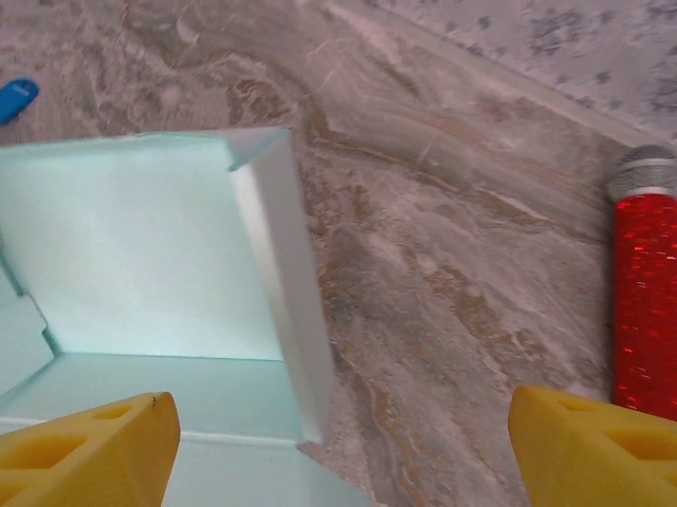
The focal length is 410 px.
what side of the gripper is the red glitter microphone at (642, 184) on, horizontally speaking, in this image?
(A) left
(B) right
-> (B)
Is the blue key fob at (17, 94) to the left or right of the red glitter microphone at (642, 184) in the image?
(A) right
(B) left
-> (B)
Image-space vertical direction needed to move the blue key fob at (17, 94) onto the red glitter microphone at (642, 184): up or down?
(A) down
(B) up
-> (A)
